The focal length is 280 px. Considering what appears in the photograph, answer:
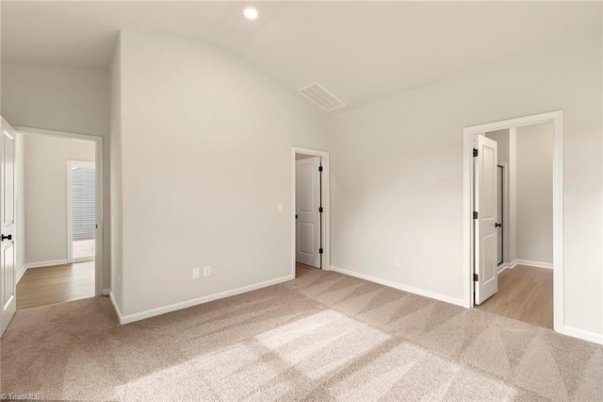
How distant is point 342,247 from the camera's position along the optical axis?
4.88 metres

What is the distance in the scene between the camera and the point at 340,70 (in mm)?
3701

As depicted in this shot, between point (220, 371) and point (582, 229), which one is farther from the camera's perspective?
point (582, 229)

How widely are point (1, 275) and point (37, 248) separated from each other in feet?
10.8

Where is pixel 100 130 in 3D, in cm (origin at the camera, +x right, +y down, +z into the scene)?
(-276, -96, 380)

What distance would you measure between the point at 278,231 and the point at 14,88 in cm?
366

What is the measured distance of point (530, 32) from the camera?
2605 millimetres

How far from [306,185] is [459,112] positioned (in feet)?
9.27

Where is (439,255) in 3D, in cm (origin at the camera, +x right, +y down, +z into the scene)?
(180, 71, 362)

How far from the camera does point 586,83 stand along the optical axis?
256 centimetres

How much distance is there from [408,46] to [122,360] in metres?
4.09

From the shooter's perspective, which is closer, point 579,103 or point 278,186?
point 579,103

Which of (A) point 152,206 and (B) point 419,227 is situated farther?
(B) point 419,227

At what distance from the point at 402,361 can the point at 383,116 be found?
325cm

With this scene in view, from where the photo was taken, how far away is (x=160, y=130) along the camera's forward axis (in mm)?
3152

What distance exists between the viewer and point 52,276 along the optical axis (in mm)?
4738

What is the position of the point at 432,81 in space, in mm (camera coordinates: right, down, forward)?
(1699, -1541, 3590)

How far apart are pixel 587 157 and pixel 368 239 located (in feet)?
8.67

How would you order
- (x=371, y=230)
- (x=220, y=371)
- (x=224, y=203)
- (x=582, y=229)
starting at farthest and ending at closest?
(x=371, y=230) > (x=224, y=203) > (x=582, y=229) > (x=220, y=371)

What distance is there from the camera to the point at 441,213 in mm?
3580

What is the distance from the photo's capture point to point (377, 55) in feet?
10.8

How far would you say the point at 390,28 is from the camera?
2.88 meters

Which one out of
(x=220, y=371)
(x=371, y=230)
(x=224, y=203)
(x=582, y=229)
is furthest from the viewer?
(x=371, y=230)
